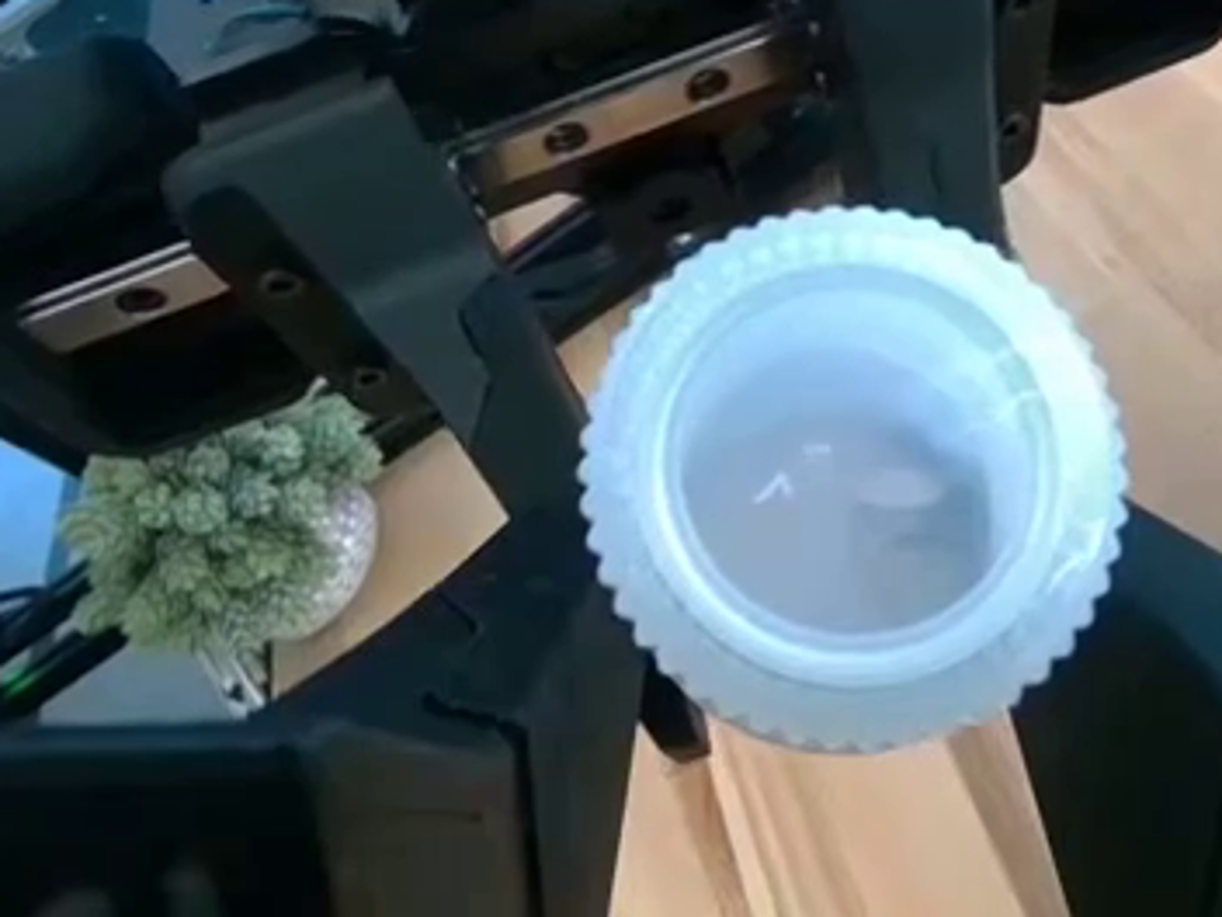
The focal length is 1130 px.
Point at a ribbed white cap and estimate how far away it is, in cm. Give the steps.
Location: (855, 435)
Edges: (584, 479), (1123, 479)
Apparent span = 1123 - 584 = 539 px
True span ~ 3.6 cm
Distance = focal length * true span / apparent span = 1130 * 3.6 / 539 = 7.5 cm
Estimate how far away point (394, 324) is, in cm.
13.9
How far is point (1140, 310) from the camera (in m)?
0.44
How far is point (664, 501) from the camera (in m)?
0.08
